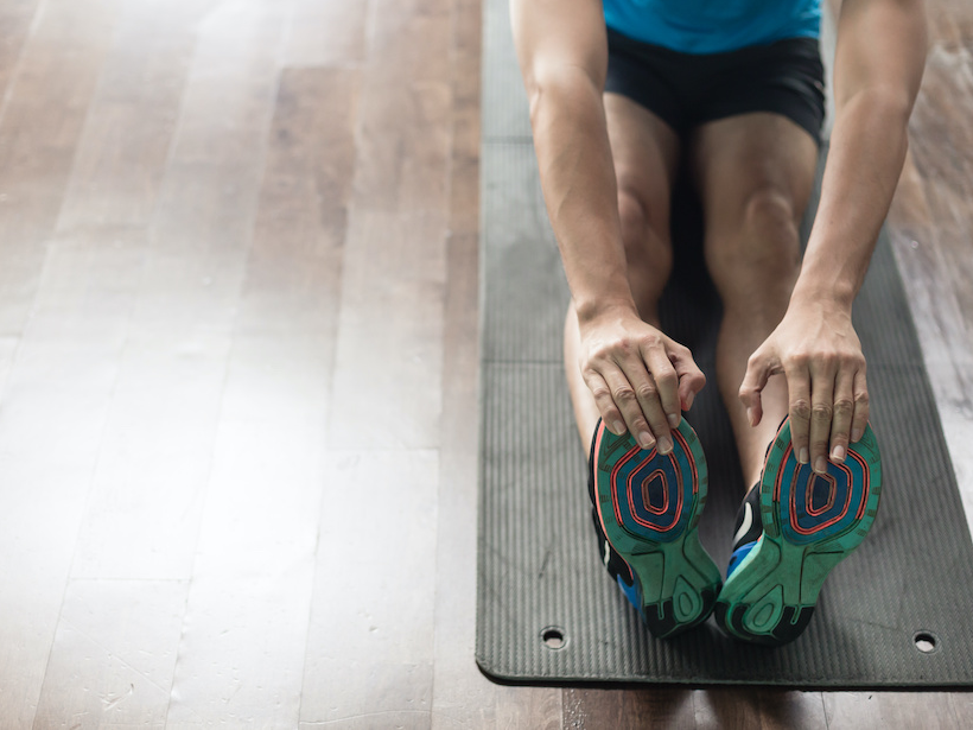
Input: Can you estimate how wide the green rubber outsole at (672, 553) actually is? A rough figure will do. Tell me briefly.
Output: Probably around 0.1 m.
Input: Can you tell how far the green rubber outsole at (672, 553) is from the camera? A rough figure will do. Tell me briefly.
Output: Its depth is about 1.5 m.
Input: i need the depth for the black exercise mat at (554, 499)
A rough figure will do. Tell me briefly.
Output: Around 1.7 m.
